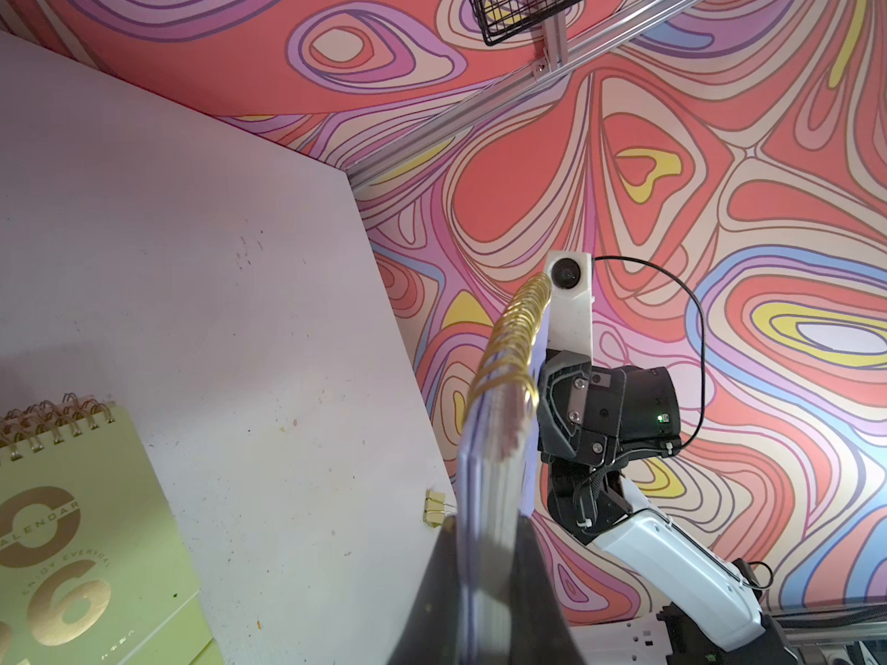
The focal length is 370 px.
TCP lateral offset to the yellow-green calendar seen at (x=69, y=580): 23.1 centimetres to the left.
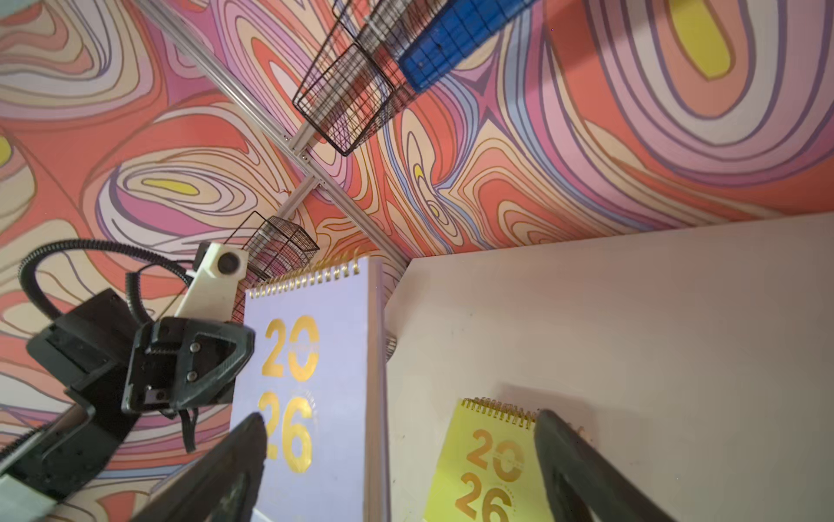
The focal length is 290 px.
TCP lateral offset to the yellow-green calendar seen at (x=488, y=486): 9.3 centimetres to the right.
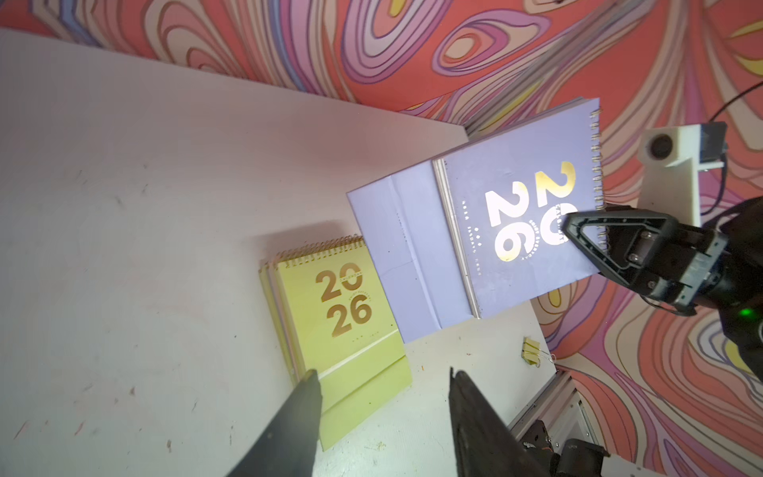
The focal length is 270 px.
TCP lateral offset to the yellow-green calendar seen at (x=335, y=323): 6.1 centimetres to the left.
